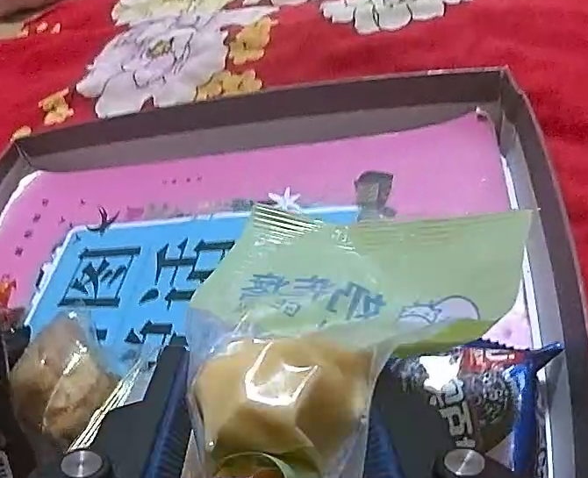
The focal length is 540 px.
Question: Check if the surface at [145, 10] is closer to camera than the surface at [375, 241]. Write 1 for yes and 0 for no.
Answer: 0

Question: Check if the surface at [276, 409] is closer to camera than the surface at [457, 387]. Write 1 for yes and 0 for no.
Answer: 1

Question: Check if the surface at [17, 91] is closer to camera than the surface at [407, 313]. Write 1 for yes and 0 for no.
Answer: 0

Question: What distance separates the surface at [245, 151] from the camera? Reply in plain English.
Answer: It's about 11.2 inches away.

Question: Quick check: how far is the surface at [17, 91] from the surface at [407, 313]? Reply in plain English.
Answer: I get 18.1 inches.

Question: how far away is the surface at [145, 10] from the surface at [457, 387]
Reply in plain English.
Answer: Looks like 19.3 inches.

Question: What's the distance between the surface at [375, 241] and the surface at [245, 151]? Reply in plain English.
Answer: Straight line: 6.8 inches.

